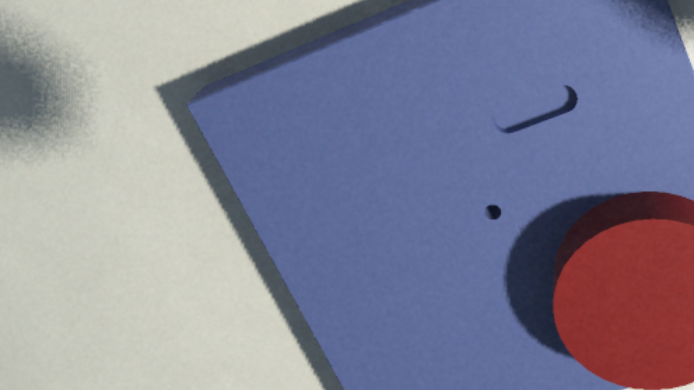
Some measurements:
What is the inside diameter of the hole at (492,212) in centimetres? 0.5 cm
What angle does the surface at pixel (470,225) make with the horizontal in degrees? 0°
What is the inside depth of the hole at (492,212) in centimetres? 0.8 cm
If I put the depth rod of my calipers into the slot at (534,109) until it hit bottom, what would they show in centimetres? 0.3 cm
